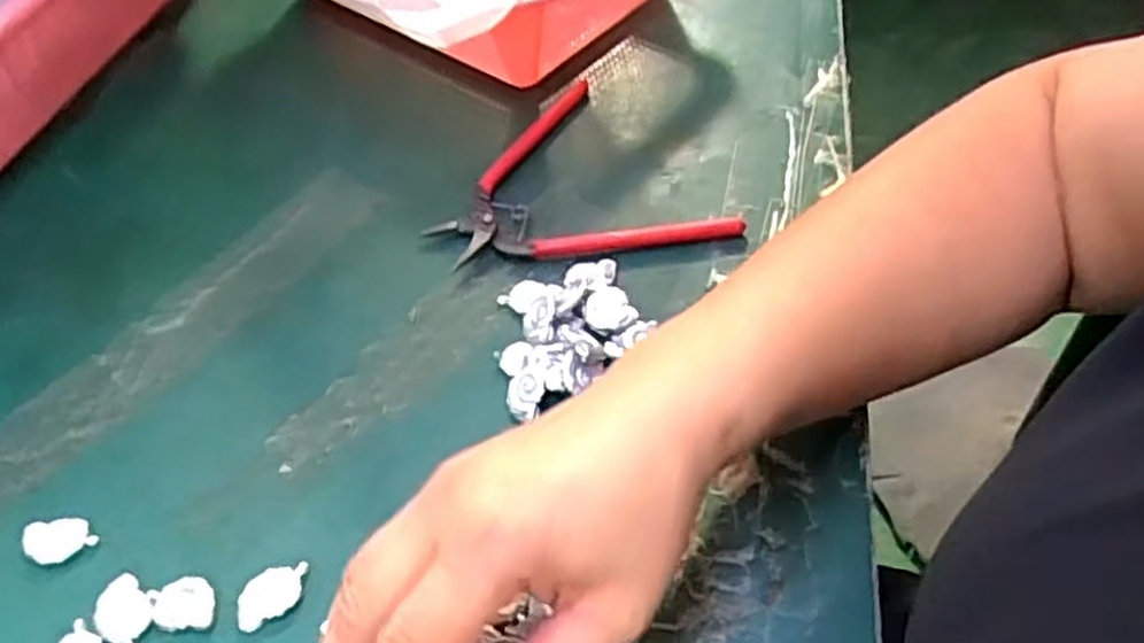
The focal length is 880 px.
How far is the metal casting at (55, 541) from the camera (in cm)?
34.2
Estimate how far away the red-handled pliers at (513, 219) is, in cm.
43.6
